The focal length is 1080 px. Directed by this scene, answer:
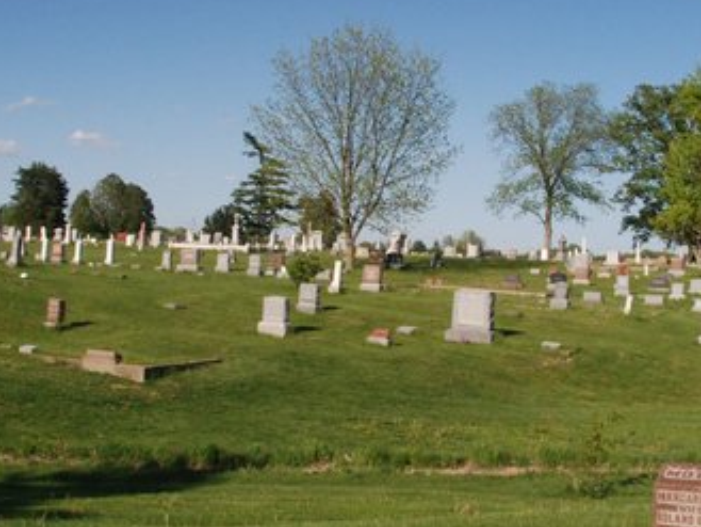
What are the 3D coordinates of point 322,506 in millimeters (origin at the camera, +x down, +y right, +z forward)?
(2954, -319, 13425)

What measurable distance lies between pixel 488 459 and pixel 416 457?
3.99 feet

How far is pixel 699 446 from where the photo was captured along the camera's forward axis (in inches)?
736

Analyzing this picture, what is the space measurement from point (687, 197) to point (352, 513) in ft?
182

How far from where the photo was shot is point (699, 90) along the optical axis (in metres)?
69.4

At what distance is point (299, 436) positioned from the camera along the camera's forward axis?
1908cm

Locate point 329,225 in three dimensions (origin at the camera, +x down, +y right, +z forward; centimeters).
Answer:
(-275, -147, 7714)

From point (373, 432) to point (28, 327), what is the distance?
1275 cm

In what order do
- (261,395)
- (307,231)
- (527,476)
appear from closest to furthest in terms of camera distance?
1. (527,476)
2. (261,395)
3. (307,231)

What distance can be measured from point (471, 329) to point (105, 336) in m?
10.0

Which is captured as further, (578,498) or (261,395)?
(261,395)

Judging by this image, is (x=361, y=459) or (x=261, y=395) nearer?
(x=361, y=459)

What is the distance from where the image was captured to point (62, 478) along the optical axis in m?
15.8

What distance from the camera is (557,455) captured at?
18.1 meters

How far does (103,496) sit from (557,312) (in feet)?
89.2

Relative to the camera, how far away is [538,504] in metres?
13.8

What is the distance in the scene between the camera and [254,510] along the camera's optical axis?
12727 millimetres

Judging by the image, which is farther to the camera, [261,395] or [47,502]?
[261,395]

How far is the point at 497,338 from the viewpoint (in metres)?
31.4

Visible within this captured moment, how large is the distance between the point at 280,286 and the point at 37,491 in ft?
91.9

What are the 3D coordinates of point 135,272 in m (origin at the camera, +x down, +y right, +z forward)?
(0.33, -9.23, 47.75)

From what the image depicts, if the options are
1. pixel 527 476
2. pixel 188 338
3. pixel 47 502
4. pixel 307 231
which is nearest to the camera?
pixel 47 502

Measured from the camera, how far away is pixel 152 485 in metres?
15.5
